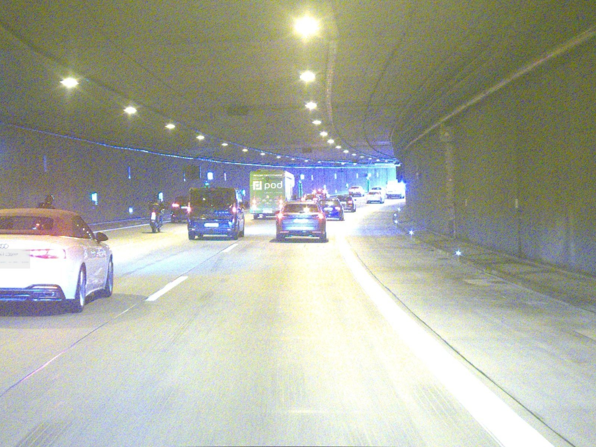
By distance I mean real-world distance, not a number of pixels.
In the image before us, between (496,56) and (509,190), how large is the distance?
186 inches

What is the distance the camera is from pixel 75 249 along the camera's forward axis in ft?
52.8

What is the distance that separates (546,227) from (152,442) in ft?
64.9

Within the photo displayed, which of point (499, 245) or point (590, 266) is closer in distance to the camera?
point (590, 266)

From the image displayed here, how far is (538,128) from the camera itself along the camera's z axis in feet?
90.0

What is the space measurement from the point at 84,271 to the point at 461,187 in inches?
1082

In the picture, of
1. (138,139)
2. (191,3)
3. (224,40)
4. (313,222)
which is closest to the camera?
(191,3)

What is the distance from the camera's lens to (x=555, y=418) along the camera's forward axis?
9.29 meters

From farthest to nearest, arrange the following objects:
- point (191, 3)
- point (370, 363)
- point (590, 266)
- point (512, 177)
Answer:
point (512, 177)
point (191, 3)
point (590, 266)
point (370, 363)

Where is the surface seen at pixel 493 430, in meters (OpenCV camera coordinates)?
(1.32, 1.39, 8.64)

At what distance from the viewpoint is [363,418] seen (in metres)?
9.13

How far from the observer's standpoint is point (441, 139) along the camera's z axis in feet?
171

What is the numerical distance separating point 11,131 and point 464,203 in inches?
659

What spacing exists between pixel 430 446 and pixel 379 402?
1691 mm

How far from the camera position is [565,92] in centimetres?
2460

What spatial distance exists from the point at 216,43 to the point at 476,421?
20554 mm

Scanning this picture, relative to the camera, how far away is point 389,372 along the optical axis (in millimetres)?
11643

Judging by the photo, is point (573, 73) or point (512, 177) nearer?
point (573, 73)

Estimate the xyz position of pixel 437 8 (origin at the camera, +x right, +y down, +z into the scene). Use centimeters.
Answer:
(282, -432, 2586)

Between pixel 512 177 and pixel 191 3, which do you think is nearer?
pixel 191 3

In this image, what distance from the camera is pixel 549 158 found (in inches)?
1038

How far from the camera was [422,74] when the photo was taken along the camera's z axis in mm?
37829

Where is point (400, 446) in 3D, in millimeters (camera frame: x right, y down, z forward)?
(653, 1410, 8157)
